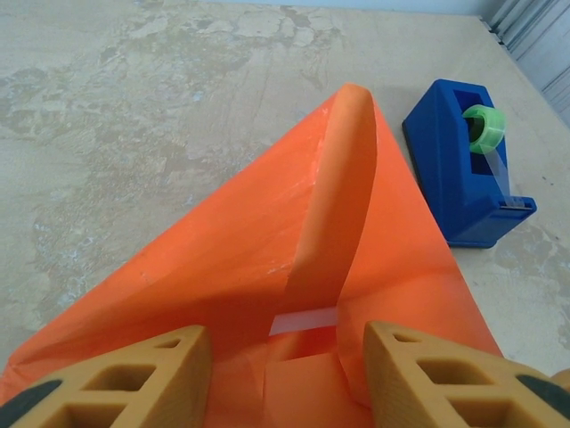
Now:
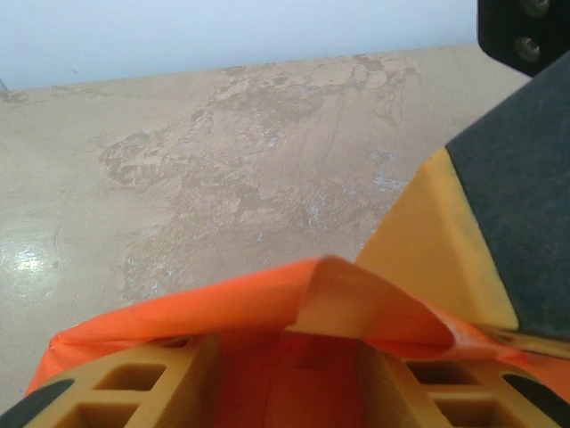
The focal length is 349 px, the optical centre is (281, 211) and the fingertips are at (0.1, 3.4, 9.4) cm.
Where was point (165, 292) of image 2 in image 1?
[87, 261]
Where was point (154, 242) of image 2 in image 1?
[68, 205]
